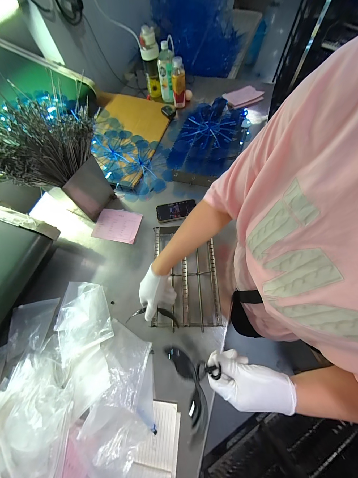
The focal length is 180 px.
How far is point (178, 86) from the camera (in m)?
0.852
